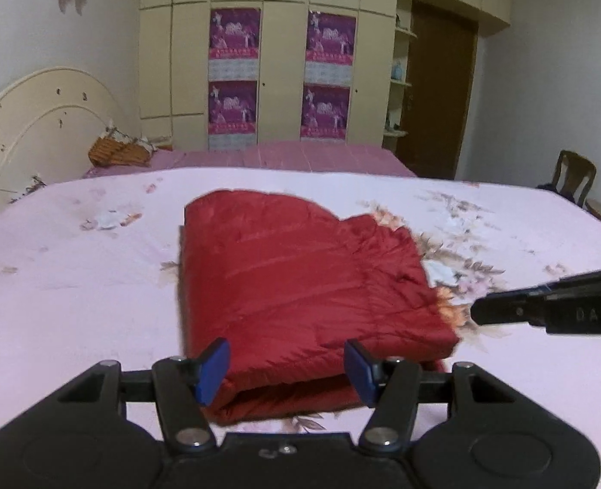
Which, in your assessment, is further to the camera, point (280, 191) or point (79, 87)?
point (79, 87)

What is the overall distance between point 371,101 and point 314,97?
19.35 inches

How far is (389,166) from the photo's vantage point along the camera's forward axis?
1.876 m

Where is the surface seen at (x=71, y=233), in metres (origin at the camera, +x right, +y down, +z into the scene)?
(-0.390, -0.028, 0.450)

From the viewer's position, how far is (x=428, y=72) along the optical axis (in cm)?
285.9

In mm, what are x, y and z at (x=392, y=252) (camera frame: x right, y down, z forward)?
(95, 7, 324)

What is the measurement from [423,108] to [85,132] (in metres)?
3.096

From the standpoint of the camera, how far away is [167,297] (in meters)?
0.335

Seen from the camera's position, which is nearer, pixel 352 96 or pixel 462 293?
pixel 462 293

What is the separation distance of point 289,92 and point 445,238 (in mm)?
2288

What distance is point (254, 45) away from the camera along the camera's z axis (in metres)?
2.184

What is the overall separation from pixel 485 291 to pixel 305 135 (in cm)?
245.4

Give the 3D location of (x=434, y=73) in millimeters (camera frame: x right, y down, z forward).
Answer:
(1415, -1842, 2876)

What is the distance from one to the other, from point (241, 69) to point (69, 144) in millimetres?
1493

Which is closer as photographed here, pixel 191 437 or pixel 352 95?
pixel 191 437

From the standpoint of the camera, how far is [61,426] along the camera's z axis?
54 millimetres

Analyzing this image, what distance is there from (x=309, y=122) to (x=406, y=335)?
2603mm

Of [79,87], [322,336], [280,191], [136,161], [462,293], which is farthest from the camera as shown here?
[136,161]

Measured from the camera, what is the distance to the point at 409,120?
3.112 m

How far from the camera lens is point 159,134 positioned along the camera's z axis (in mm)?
2411

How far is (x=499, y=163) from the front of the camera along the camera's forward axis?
9.374 ft

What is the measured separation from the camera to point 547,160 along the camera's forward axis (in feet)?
7.186

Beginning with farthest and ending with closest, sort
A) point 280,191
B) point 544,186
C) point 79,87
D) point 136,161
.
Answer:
point 544,186 > point 136,161 > point 79,87 > point 280,191
